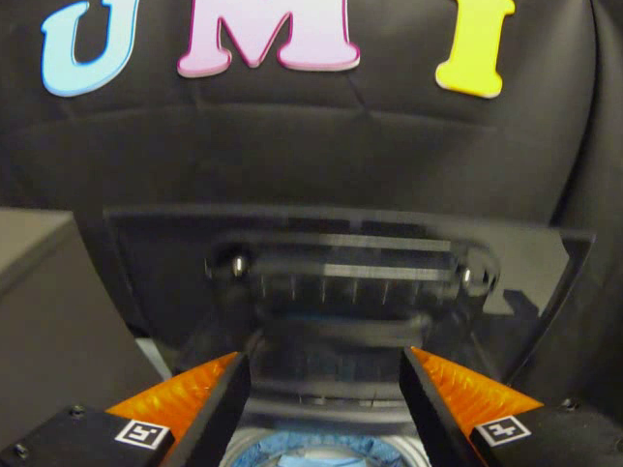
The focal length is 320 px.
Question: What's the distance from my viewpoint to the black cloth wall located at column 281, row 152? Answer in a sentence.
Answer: I'd say 0.620 m.

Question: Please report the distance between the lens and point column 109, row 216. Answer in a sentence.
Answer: It's 0.206 m away.

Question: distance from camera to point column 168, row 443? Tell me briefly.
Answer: 0.065 m, roughly.

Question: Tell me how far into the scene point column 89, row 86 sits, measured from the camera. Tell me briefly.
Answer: 0.507 m from the camera.

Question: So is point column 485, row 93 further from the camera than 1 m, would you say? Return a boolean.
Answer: false

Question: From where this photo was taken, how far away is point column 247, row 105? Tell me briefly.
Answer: Roughly 0.565 m.

